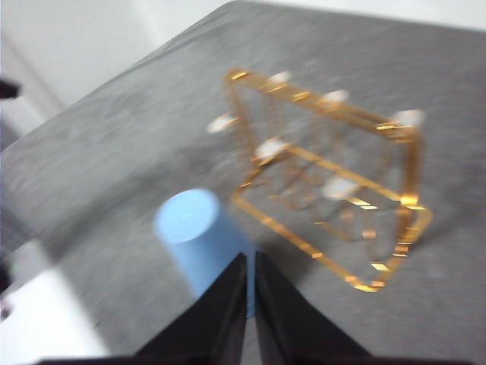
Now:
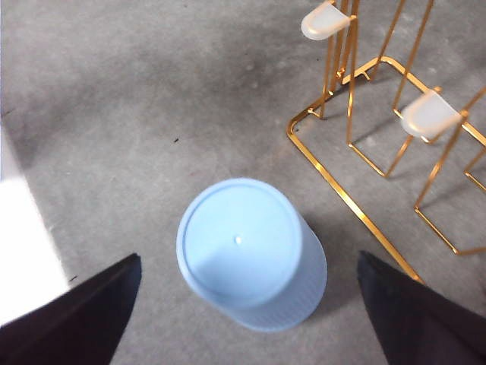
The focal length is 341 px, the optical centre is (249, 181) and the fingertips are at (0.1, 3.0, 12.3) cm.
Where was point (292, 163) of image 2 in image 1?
[237, 217]
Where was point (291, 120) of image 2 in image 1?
[234, 191]
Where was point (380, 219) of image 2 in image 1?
[300, 234]
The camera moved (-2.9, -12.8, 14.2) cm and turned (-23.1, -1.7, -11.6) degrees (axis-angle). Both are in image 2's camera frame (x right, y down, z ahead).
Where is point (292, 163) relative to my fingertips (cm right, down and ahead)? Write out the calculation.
Match in image 1: (237, 217)
Lens distortion: small
Without the rotation = (237, 217) rotated by (23.1, 1.7, 11.6) degrees = (254, 75)
Parallax in y = 75 - 163 = -88 px
Pixels from centre = 75 - 181 = -106 px
Depth = (focal length * move down - pixels from centre * move ahead) / parallax = (341 * (-12.8) - (-106) * 14.2) / (-88) = (-4364.8 - (-1505.2)) / (-88) = -2859.6 / (-88) = 32.5 cm
Right of the camera = (x - centre x) * depth / focal length = (292 - 249) * 32.5 / 341 = 4.1 cm
Down from the camera = (y - centre y) * depth / focal length = (163 - 181) * 32.5 / 341 = -1.7 cm
Offset = (right, down, depth) - fingertips = (4.1, -1.7, 32.5) - (0.1, 3.0, 12.3) = (4.0, -4.7, 20.2) cm
Would closing now pinch that exact spot? no
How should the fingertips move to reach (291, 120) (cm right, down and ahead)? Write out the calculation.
Match in image 1: (234, 191)
Lens distortion: small
Without the rotation = (234, 191) rotated by (23.1, 1.7, 11.6) degrees = (256, 46)
Parallax in y = 46 - 120 = -74 px
Pixels from centre = 46 - 181 = -135 px
Depth = (focal length * move down - pixels from centre * move ahead) / parallax = (341 * (-12.8) - (-135) * 14.2) / (-74) = (-4364.8 - (-1917)) / (-74) = -2447.8 / (-74) = 33.1 cm
Right of the camera = (x - centre x) * depth / focal length = (291 - 249) * 33.1 / 341 = 4.1 cm
Down from the camera = (y - centre y) * depth / focal length = (120 - 181) * 33.1 / 341 = -5.9 cm
Offset = (right, down, depth) - fingertips = (4.1, -5.9, 33.1) - (0.1, 3.0, 12.3) = (4.0, -8.9, 20.8) cm
Would closing now pinch that exact spot? no
